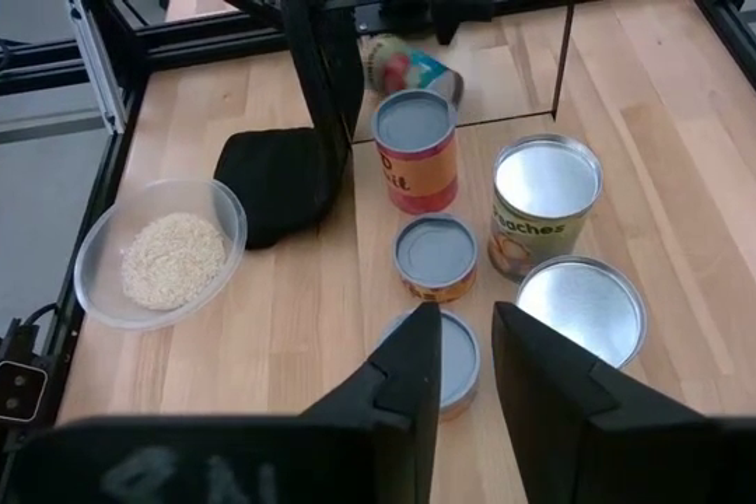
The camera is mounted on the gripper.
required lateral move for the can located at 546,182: right
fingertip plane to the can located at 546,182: 0.19 m
